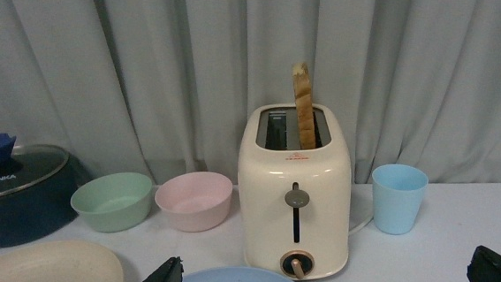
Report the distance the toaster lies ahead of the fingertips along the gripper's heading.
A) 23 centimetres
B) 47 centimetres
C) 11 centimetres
A)
